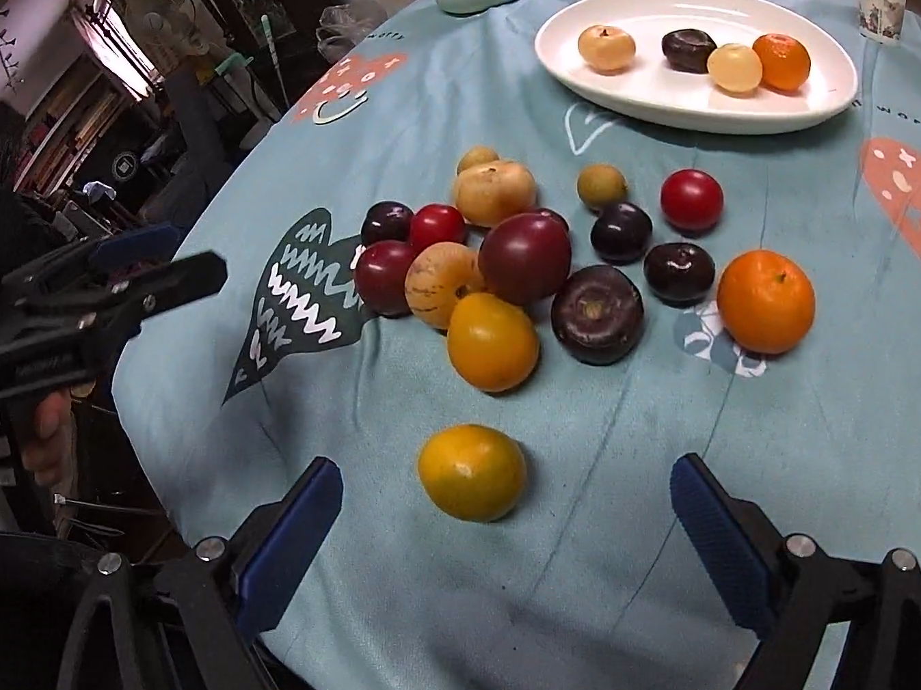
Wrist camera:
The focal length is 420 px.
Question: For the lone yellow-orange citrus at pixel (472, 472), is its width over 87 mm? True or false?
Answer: false

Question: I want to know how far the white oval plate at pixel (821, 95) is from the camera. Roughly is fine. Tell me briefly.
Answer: Estimated at 198 mm.

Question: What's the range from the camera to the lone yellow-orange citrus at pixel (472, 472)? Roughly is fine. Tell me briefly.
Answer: 142 mm from the camera.

